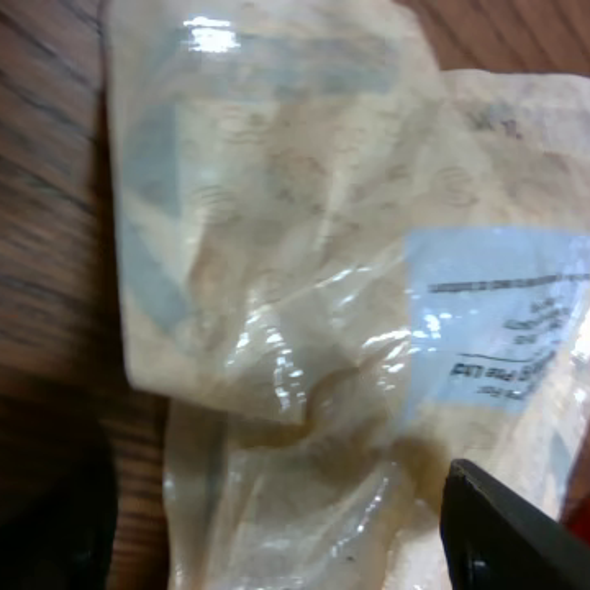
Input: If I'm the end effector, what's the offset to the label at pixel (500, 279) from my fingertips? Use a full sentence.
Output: Relative to the gripper's fingertips, the label at pixel (500, 279) is positioned 0.050 meters to the right, 0.025 meters up and 0.037 meters forward.
